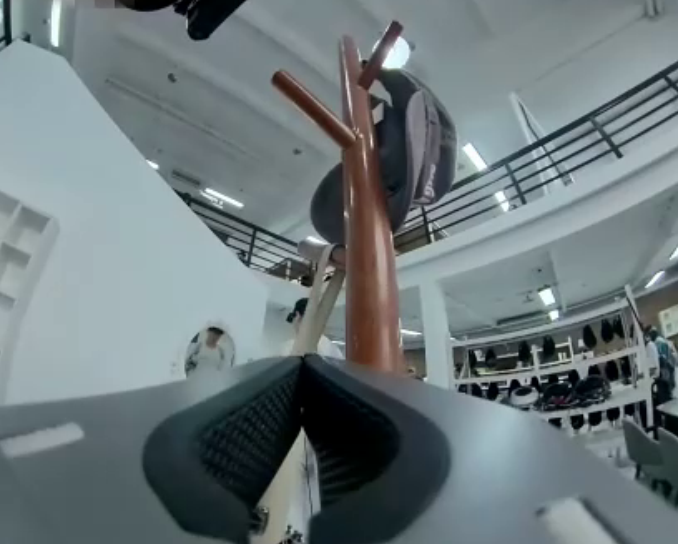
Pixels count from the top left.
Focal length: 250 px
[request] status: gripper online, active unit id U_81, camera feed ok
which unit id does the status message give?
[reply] the active unit id is U_81.
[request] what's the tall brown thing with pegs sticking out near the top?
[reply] it looks like a wooden coat rack.
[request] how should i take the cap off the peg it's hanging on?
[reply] grip it gently by the brim and lift it up clear of the peg before pulling it away, so the stand doesn't tip.
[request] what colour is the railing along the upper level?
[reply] the railing is black.
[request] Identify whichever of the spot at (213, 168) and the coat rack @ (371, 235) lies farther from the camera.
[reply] the spot at (213, 168)
